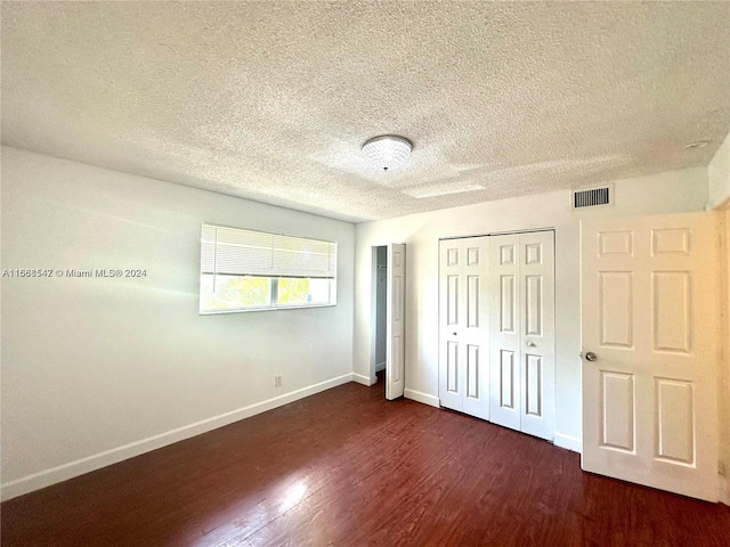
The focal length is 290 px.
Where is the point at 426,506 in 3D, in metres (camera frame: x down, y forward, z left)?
(1.61, 2.03, -0.42)

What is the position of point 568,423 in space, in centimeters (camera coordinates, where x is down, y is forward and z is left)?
(142, 279, -193)

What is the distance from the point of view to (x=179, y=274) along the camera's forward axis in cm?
287

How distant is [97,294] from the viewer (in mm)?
2420

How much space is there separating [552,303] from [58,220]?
432cm

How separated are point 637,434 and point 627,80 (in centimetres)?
250

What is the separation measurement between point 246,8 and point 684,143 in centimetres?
266

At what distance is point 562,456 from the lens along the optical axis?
265 cm

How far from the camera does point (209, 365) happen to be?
306cm

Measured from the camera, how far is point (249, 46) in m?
1.15

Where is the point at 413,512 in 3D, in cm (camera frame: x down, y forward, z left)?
(160, 198, -33)

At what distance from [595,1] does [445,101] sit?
641 mm

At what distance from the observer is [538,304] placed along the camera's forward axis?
301 cm

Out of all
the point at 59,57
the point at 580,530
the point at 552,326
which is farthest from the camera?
the point at 552,326

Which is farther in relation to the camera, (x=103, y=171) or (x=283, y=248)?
(x=283, y=248)

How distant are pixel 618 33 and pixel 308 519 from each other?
2.91m

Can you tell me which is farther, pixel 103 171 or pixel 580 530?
pixel 103 171

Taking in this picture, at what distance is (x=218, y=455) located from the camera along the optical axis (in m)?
2.62

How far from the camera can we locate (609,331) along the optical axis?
7.88ft

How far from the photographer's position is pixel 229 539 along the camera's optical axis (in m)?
1.76

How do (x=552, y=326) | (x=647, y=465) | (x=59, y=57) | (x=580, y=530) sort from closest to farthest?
(x=59, y=57)
(x=580, y=530)
(x=647, y=465)
(x=552, y=326)

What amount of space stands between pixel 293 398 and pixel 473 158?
3.41 m

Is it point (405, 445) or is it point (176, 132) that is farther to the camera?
point (405, 445)
